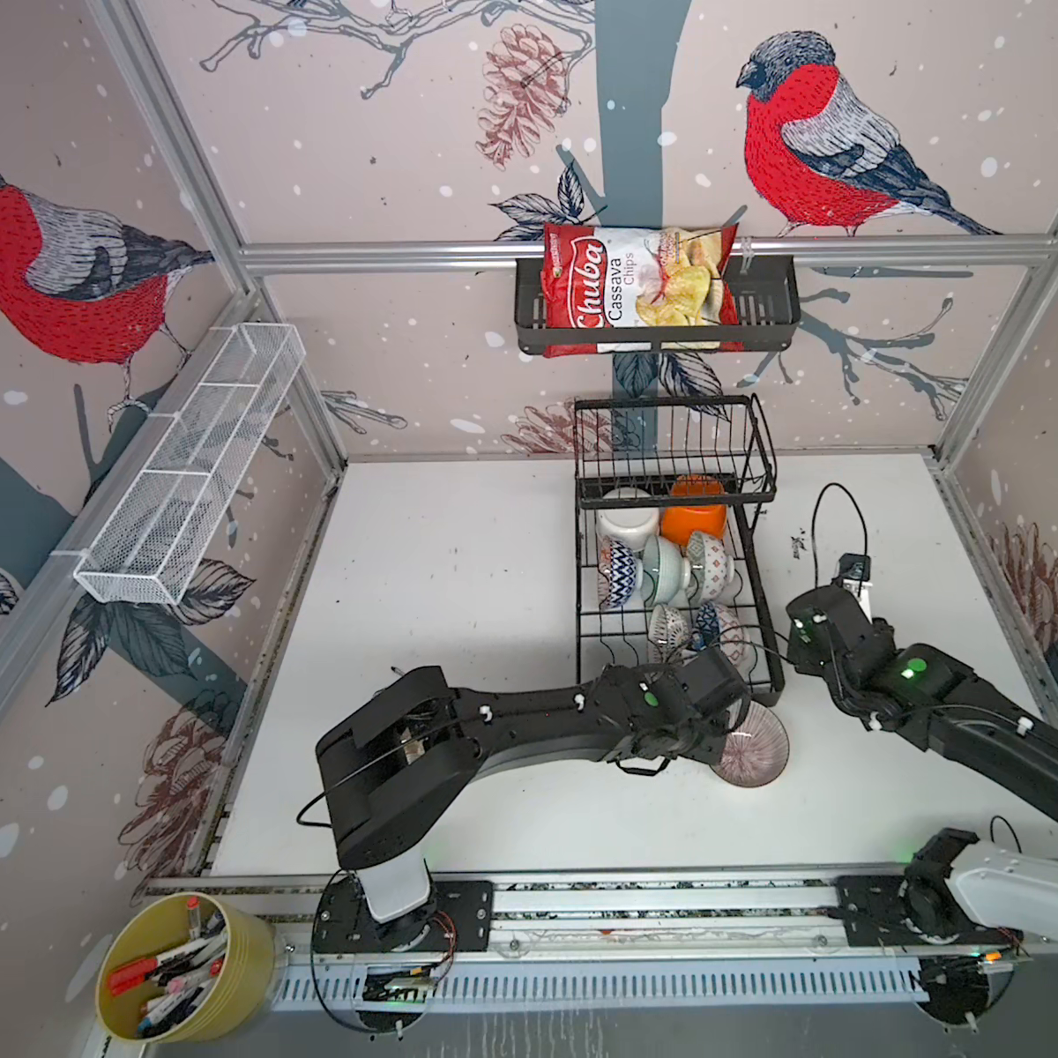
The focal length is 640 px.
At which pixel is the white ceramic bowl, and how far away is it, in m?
(629, 516), 1.042 m
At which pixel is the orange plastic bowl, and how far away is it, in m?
(677, 523), 1.053 m
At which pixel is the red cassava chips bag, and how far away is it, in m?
(593, 278), 0.894 m
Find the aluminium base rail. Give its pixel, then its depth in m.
(690, 938), 0.735 m
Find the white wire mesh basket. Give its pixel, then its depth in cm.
(153, 540), 71.7 cm
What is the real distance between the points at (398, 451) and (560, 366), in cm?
37.8
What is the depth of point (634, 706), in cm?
60.1
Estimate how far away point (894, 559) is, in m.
1.081
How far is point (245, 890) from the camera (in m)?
0.779
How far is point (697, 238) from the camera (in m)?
0.869
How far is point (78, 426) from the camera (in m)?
0.695
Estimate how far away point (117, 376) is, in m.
0.758
